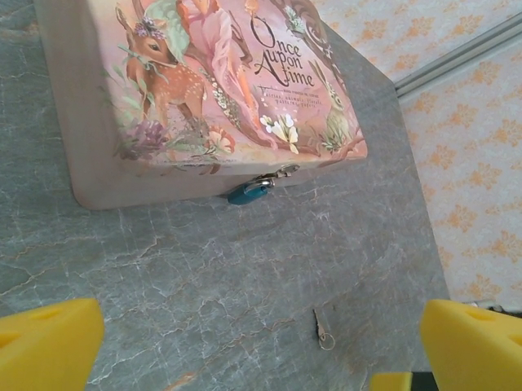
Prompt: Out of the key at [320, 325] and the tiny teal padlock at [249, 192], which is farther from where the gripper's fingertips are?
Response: the key

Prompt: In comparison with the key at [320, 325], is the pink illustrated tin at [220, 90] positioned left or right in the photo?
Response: left

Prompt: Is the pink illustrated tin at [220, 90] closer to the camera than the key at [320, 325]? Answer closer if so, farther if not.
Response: closer

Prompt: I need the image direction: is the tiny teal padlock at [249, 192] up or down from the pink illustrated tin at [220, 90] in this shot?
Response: down

